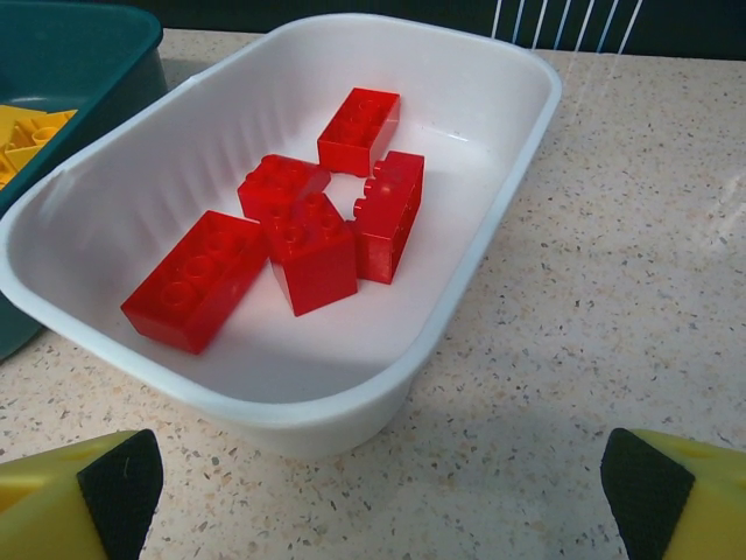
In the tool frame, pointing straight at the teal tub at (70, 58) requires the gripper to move up.
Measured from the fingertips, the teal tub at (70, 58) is 35 cm away.
